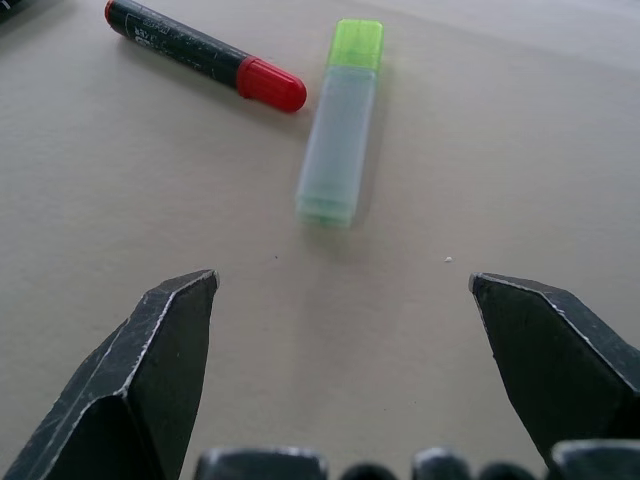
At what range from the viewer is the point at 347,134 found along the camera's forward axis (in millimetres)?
186

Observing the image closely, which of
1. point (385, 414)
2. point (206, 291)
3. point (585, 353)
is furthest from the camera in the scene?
point (385, 414)

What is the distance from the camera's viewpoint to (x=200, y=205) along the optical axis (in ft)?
0.598

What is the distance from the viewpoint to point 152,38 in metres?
0.218

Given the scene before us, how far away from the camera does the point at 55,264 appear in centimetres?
16.7

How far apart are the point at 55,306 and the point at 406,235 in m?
0.150

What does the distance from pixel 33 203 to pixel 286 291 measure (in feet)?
0.418

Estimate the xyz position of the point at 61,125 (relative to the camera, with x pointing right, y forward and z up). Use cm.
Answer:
(-13.4, 20.6, 6.0)

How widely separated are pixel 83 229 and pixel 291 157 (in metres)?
0.101

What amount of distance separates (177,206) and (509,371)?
150 millimetres

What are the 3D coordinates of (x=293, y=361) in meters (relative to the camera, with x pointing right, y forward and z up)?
(-0.008, 0.150, -0.046)

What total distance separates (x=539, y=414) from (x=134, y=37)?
0.845ft

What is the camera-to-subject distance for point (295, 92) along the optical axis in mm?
198

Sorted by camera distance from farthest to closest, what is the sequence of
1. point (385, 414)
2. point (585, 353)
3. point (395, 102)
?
point (395, 102)
point (385, 414)
point (585, 353)

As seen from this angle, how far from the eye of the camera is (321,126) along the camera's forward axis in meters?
0.190

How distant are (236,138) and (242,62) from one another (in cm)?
3.9

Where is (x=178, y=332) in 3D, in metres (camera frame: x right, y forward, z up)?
(-0.025, 0.072, -0.017)

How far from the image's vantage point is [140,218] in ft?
0.586

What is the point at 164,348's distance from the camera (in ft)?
0.217

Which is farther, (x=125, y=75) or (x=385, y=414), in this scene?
(x=125, y=75)

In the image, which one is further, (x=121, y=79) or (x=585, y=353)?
(x=121, y=79)

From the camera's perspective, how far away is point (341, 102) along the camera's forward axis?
0.195m
